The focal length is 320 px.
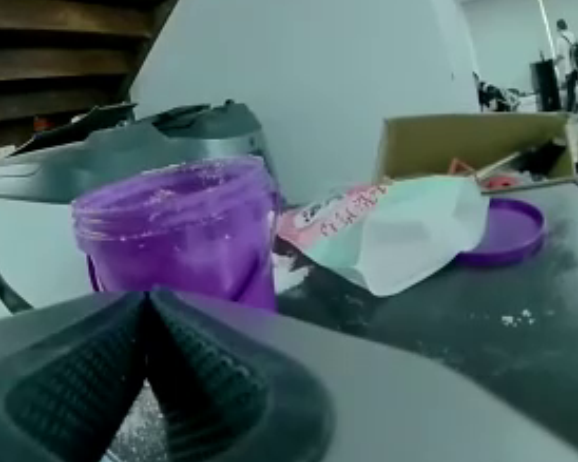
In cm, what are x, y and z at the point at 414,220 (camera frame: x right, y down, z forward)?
(12.8, -0.7, 34.9)

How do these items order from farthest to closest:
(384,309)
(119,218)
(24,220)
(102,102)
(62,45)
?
1. (102,102)
2. (62,45)
3. (24,220)
4. (384,309)
5. (119,218)

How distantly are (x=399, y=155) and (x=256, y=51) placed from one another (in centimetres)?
85.3

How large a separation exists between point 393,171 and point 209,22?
3.734ft

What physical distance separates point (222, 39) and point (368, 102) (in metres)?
0.757

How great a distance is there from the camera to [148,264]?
19.5 cm

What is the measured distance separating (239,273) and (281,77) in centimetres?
137.1

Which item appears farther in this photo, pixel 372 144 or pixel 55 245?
pixel 372 144

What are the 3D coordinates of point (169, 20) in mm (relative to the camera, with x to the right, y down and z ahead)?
(-575, -1131, 1383)

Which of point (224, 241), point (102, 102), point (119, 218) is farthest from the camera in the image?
point (102, 102)

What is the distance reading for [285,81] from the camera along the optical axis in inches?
54.95

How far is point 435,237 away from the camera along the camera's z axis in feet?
1.180

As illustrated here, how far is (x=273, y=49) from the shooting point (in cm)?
134.3

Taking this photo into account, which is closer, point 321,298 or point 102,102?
point 321,298

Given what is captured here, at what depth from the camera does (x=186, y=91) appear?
1.547 metres

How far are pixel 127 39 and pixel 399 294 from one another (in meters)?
1.787

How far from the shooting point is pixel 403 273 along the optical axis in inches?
14.10

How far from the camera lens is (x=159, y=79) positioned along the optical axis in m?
1.562

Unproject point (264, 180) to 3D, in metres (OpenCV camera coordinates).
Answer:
(-0.017, -0.037, 0.244)

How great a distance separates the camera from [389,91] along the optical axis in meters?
1.319

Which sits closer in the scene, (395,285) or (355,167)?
(395,285)

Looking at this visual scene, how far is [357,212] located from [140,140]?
0.458 metres

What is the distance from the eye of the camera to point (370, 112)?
1375 mm
